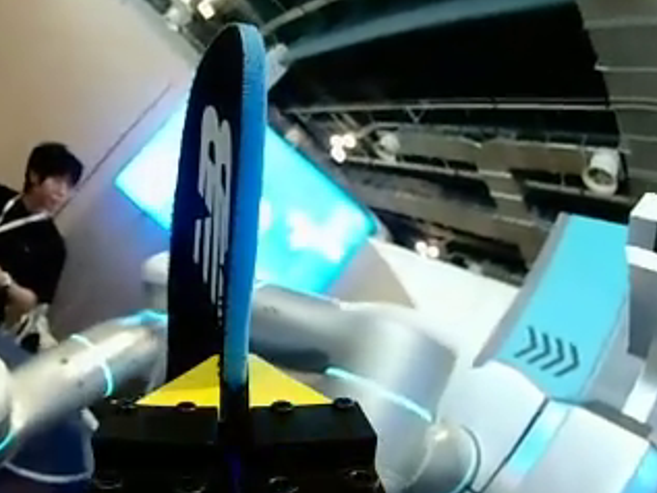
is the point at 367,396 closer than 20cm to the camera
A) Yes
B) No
B) No

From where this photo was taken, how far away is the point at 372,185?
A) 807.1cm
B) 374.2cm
A) 807.1cm

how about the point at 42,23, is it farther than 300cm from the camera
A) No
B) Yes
A) No

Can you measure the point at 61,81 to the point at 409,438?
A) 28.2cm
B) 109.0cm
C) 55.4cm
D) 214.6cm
D) 214.6cm

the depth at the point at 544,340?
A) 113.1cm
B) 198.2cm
B) 198.2cm

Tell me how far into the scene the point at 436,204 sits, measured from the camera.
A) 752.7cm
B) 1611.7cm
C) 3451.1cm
A) 752.7cm

